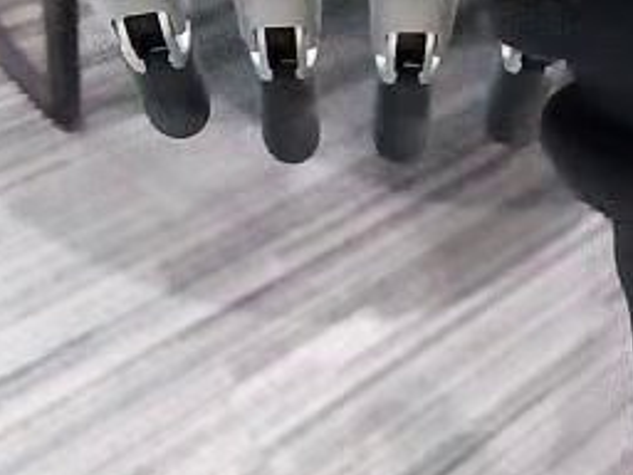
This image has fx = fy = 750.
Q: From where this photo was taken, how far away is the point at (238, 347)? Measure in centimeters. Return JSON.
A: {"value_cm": 62}
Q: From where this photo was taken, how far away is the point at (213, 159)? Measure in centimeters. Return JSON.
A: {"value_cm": 69}
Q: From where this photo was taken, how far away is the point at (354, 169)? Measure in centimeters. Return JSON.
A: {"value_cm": 72}
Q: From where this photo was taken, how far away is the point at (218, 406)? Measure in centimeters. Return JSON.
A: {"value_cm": 59}
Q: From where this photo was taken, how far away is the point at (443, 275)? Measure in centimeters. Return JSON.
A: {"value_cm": 70}
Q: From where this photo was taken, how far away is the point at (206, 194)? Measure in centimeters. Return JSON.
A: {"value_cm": 67}
